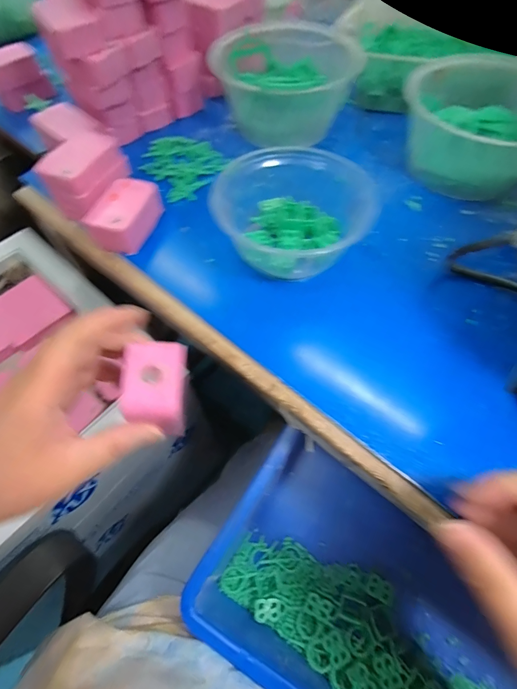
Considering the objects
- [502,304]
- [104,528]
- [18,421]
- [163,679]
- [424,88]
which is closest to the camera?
[18,421]

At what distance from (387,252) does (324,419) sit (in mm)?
184

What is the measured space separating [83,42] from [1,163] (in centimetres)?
36.6

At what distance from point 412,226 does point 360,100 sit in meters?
0.223

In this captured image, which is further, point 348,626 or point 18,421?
point 348,626

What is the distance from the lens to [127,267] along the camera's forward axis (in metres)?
0.335

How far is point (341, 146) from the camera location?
0.423 metres

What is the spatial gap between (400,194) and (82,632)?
52.0 centimetres

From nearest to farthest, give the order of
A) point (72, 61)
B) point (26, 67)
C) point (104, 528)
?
1. point (72, 61)
2. point (26, 67)
3. point (104, 528)

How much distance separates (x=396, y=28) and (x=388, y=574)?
635 millimetres

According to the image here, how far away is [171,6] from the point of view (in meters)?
0.369

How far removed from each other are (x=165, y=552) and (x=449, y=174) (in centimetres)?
52.9

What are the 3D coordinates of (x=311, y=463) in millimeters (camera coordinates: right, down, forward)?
(62, 141, 407)

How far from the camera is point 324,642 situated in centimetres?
30.3

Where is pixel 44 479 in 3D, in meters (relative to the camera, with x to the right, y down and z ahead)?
(-0.112, 0.071, 0.180)

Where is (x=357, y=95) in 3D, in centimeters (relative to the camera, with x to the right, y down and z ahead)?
(13.1, -32.8, 45.5)

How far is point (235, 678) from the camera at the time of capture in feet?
0.852

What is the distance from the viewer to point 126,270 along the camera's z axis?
33.4cm

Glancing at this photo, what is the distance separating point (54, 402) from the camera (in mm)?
181

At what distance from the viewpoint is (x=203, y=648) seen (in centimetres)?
27.4

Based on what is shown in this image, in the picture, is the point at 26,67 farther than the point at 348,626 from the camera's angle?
Yes

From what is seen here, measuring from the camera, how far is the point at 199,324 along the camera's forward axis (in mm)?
302

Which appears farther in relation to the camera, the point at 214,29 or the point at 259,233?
the point at 214,29
